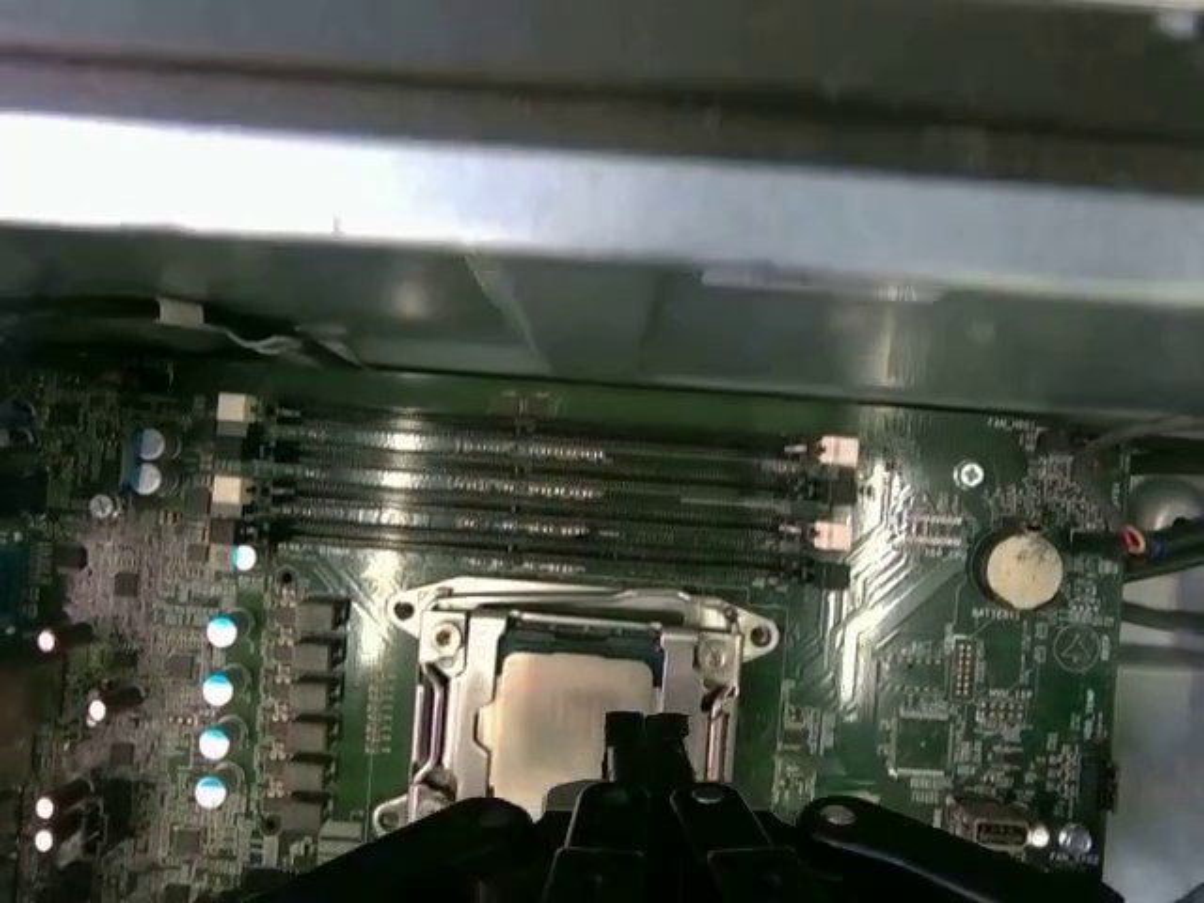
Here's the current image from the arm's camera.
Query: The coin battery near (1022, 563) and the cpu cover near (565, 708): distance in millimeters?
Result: 123
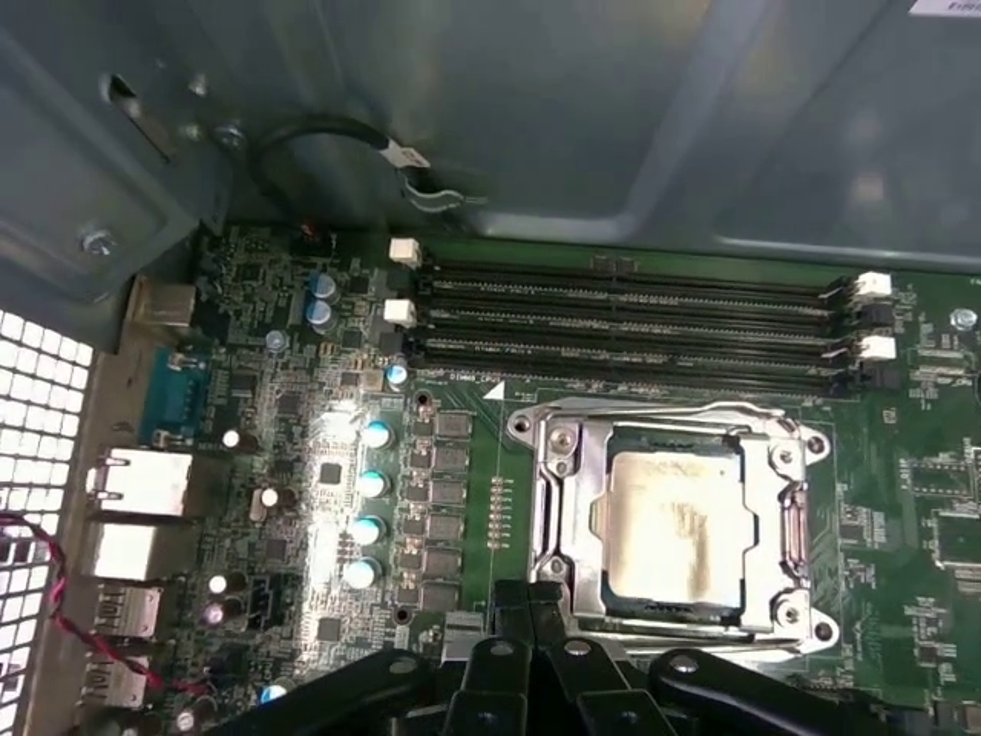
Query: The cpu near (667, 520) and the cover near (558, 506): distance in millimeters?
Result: 32
